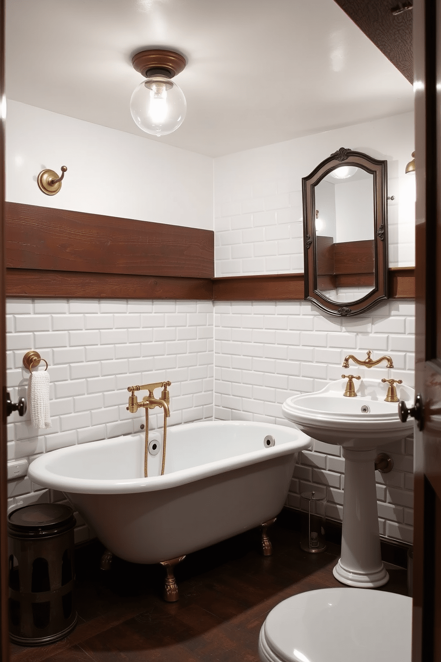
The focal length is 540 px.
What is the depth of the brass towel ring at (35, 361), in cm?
294.9
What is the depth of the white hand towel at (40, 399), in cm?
284.2
